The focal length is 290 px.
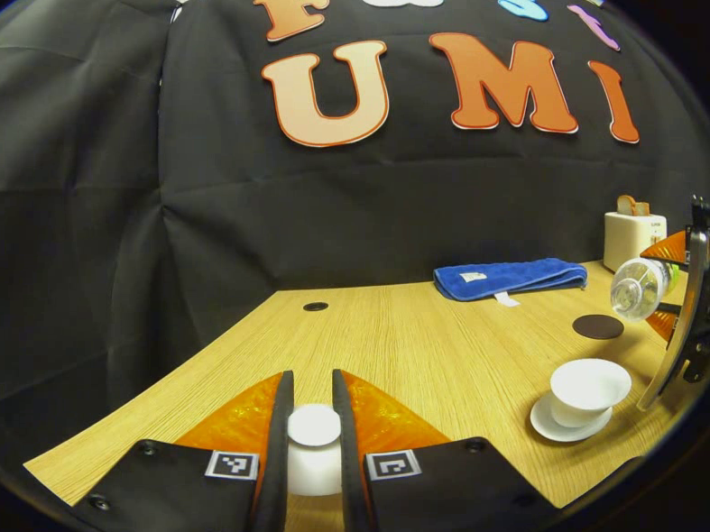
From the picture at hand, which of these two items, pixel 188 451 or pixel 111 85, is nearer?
pixel 188 451

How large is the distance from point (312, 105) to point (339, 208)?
29.6 centimetres

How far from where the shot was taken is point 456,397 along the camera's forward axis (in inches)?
11.03

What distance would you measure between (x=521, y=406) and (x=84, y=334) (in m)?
0.689

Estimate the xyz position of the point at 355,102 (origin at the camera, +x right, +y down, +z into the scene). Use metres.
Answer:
(0.015, -0.433, 0.578)

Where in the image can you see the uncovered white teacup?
(587, 387)

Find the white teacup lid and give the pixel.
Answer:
[314,432]

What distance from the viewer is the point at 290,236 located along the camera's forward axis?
0.695m

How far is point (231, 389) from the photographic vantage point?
0.301 meters

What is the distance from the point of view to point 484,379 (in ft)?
0.999

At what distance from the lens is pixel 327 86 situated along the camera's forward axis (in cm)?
56.4

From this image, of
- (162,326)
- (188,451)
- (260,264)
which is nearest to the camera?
(188,451)

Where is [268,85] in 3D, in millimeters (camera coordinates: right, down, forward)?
(-198, -517, 567)

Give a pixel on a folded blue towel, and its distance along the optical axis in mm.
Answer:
[511, 277], 592 mm

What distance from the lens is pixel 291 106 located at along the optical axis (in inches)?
23.10

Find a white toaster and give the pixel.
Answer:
[632, 233]

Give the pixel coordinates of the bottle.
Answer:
(632,288)

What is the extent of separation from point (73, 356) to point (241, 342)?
34.8cm

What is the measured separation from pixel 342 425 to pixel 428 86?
722 millimetres

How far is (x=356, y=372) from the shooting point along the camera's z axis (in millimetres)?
353

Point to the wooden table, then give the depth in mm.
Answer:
(416, 355), 388 mm

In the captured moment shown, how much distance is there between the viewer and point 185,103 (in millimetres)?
541

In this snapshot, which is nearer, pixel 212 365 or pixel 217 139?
pixel 212 365
